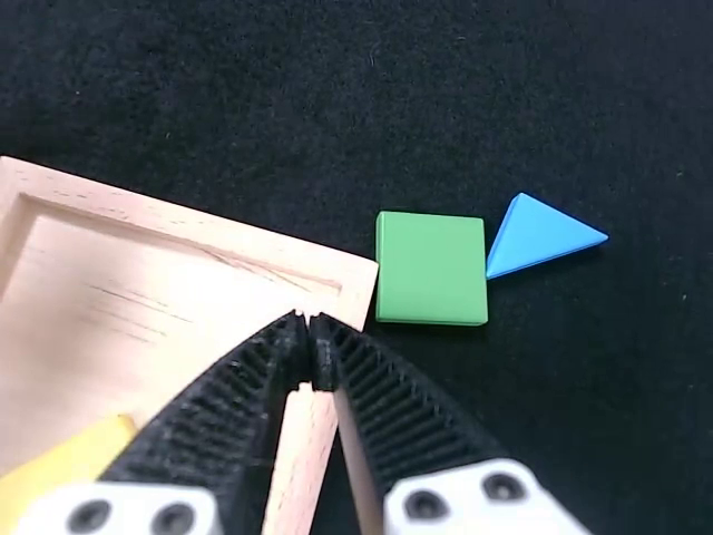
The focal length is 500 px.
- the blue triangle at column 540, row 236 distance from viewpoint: 17.3 cm
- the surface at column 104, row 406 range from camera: 14.9 cm
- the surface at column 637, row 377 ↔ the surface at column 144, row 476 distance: 16.0 cm
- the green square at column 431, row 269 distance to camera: 16.4 cm
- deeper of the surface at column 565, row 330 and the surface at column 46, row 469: The surface at column 565, row 330
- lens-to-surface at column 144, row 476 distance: 7.8 cm
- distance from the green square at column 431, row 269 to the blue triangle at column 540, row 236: 4.1 cm
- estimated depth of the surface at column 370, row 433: 9.1 cm
